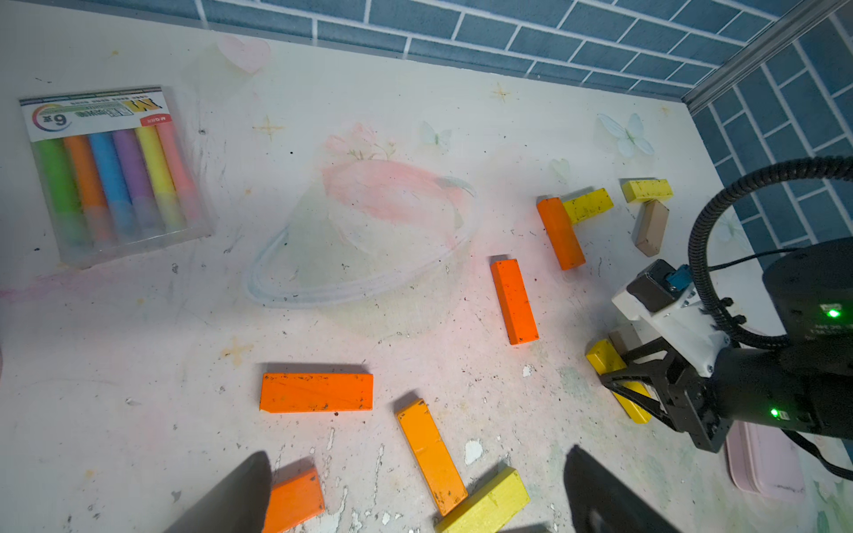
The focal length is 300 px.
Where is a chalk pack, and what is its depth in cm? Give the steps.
Location: (110, 171)
Edge pixels: (96, 92), (137, 252)
Span in pixels = sqrt((137 - 96)**2 + (252 - 92)**2) = 165 px
True span ~ 13.8 cm
Distance = focal length * true span / span in pixels = 300 * 13.8 / 165 = 25.1 cm
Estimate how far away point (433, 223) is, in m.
0.341
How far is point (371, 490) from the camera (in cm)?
25.3
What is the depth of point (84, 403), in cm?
21.4
